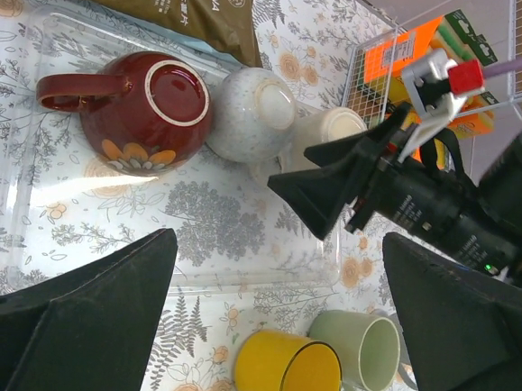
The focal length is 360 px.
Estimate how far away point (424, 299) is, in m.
0.106
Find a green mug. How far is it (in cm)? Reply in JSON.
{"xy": [371, 362], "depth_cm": 45.8}
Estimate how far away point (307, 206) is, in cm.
31.8
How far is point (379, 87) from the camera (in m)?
0.524
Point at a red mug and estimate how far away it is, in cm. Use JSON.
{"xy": [145, 110], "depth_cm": 27.2}
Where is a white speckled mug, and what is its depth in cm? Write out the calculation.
Pixel: (255, 104)
Opposite edges: (245, 162), (261, 69)
Apparent size = sqrt((261 - 245)^2 + (162 - 69)^2) = 94 px
True size: about 9.4 cm
Distance = focal length * true size / apparent size = 360 * 9.4 / 94 = 36.0 cm
